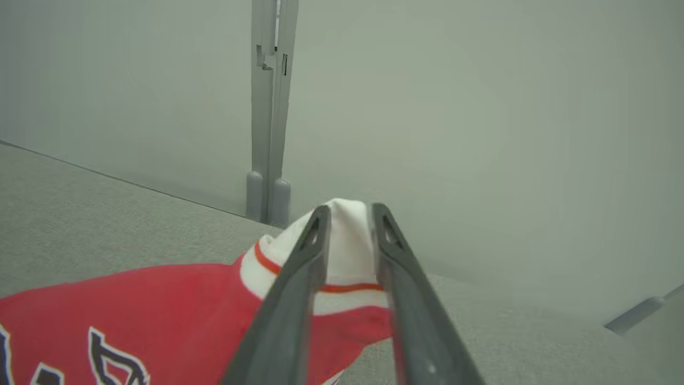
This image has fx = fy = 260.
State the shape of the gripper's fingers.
Long, narrow and tapered

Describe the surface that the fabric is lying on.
The fabric lies on a flat, plain grey surface with a slightly speckled look.

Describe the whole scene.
A red piece of fabric with a white, red-striped edge and white-outlined dark markings lies on a grey surface. Two dark gripper fingers reach in from the bottom of the view, over the fabric. Behind it is a plain pale wall or panel with grey metal posts in front of it.

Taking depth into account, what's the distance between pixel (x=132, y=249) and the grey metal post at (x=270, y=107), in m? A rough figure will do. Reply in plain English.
About 0.35 meters.

